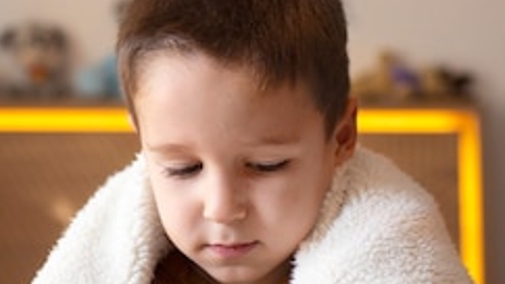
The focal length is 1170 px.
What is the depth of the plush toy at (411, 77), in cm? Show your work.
Endpoints: (352, 78), (475, 78)
Real size ≈ 33.0 cm
Size in pixels = 475 - 352 = 123 px
Depth = focal length × real size / size in pixels = 1170 × 33.0 / 123 = 313.9 cm
